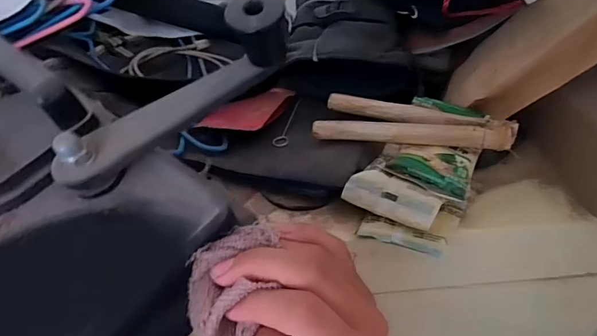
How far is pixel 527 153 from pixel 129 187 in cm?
35.3

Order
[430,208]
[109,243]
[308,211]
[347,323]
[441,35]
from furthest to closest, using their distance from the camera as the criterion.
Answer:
[441,35]
[308,211]
[430,208]
[109,243]
[347,323]

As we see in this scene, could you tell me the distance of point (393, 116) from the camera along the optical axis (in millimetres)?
377

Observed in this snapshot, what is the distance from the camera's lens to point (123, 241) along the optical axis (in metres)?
0.217

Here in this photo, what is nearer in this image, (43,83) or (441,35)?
(43,83)

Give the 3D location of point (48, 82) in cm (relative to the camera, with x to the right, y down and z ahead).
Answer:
(-12.6, -4.3, 23.5)

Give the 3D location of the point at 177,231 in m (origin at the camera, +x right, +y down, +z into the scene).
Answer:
(-0.057, 0.030, 0.212)

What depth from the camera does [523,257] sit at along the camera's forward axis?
0.351 meters

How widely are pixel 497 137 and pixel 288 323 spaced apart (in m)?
0.235

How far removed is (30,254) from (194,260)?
0.083 metres

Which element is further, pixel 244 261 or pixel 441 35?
pixel 441 35

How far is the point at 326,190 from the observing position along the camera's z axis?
0.343m

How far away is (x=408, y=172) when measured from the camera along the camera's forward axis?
1.107 ft

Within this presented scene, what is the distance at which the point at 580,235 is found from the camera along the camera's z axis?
1.124 feet

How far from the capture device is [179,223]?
21.5cm

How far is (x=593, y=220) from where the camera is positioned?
1.091 ft

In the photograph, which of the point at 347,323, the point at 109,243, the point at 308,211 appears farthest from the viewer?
the point at 308,211

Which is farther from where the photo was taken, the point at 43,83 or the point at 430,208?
the point at 430,208

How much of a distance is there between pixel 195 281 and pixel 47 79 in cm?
12.9

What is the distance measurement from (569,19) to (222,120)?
29.1 centimetres

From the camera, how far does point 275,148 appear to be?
1.247ft

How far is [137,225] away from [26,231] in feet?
0.191

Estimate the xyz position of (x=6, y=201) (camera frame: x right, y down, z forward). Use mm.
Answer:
(-148, 18, 236)
